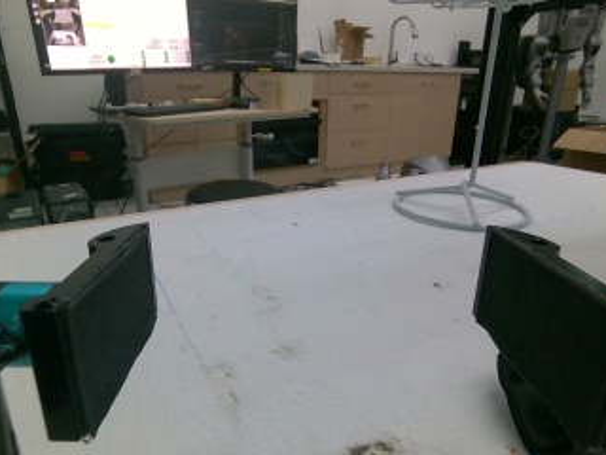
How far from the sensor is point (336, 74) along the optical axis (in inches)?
110.77

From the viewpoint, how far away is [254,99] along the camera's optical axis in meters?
1.774

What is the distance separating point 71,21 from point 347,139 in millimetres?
2008

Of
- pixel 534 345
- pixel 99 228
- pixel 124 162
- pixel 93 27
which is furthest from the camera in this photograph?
pixel 124 162

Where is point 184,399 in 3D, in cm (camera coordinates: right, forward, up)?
(-5.3, 18.1, -7.7)

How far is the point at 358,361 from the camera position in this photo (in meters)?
0.212

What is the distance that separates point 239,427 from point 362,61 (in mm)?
3202

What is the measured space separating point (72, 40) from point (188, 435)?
5.304ft

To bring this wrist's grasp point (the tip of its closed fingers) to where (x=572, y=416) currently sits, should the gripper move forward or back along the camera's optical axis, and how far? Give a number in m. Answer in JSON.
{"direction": "back", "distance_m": 0.045}

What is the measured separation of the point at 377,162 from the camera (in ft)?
10.531

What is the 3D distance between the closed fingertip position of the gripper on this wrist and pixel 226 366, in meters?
0.116

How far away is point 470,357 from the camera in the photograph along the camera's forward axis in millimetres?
218

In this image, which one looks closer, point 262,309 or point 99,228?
point 262,309

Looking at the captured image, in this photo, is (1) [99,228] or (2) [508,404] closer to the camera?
(2) [508,404]

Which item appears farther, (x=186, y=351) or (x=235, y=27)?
(x=235, y=27)

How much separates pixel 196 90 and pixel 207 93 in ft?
0.234

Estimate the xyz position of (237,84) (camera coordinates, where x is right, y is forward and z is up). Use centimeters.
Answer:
(-32.8, 203.0, 71.3)

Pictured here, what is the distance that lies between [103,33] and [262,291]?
5.108 feet

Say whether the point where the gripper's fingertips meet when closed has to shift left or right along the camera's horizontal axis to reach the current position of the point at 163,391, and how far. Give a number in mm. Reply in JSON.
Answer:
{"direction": "left", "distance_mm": 66}

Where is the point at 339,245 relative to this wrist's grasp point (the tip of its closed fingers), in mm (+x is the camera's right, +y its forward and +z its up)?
(29, 240, -8)

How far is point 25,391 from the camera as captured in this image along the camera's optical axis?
180 millimetres

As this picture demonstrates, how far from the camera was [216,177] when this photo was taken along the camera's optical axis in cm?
209.2

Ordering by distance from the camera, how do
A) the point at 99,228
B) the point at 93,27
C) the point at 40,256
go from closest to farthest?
the point at 40,256 → the point at 99,228 → the point at 93,27

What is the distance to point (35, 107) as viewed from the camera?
2.501m

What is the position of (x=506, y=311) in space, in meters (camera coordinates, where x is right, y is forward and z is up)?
(0.041, 0.085, -0.017)

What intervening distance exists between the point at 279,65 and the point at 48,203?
1.194m

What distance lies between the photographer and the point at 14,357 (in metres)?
0.063
